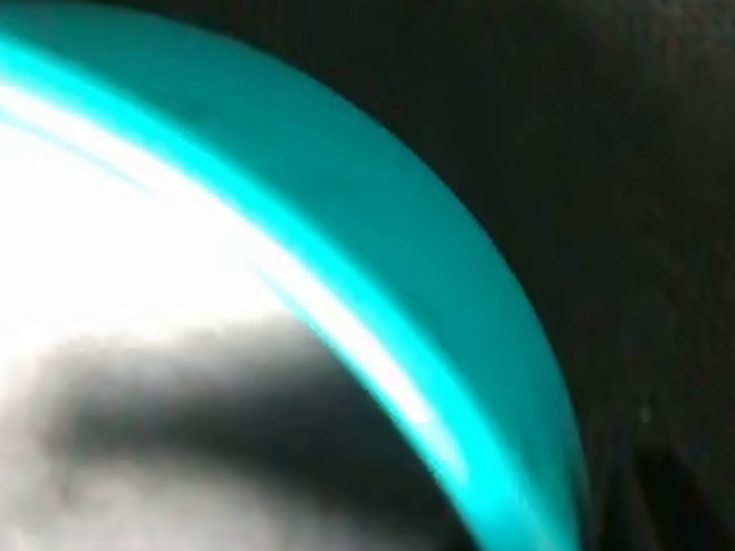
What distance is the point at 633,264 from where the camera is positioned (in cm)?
15.5

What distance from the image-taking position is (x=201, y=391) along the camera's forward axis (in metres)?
0.146

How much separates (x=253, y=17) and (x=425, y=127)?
2.1 centimetres

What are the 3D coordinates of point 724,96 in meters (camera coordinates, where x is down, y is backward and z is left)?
(-0.019, -0.150, -0.039)

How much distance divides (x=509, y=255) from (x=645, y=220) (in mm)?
15

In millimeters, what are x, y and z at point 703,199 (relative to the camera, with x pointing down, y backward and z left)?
(-8, -153, -37)

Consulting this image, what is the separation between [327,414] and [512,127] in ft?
0.119

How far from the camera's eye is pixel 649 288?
0.155 meters

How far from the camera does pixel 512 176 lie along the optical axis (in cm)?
15.3

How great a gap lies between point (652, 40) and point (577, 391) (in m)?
0.040

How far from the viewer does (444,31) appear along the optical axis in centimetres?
14.9

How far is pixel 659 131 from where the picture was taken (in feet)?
0.496

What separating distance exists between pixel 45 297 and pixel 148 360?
0.012m

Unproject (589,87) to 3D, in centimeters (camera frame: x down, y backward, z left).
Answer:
(-2.0, -15.0, -2.4)

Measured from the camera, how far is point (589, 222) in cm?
15.4

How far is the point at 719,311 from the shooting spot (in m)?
0.156

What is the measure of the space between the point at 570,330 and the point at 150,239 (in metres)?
0.047

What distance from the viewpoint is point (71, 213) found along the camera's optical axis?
0.141 meters
